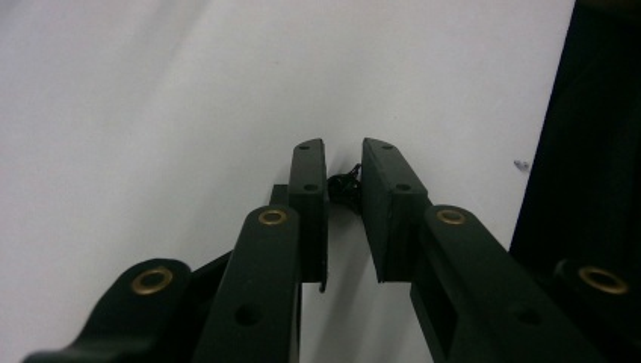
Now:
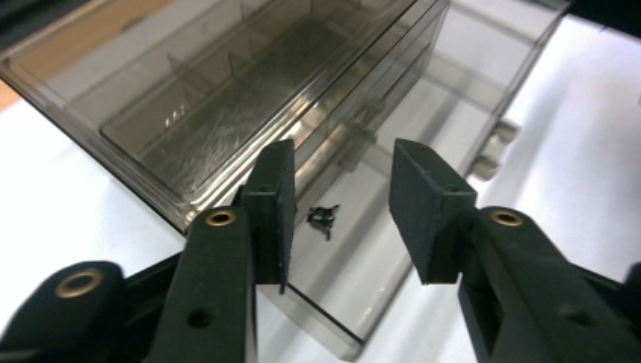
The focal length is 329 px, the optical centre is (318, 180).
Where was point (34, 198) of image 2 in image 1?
out of view
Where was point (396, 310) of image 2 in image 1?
out of view
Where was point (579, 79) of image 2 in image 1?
out of view
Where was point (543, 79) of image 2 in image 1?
out of view
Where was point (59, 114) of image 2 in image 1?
out of view
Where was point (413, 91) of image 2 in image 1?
out of view
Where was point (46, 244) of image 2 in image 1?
out of view
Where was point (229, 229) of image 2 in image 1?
on the gripper
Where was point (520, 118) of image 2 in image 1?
out of view
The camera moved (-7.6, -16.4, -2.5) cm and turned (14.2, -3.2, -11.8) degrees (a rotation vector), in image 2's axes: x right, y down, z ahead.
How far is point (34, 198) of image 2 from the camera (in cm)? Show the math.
In image 1: out of view, so can't triangulate
Depth ~ 23.1 cm
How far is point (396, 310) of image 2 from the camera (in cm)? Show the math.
In image 1: out of view, so can't triangulate
Depth ~ 19.7 cm
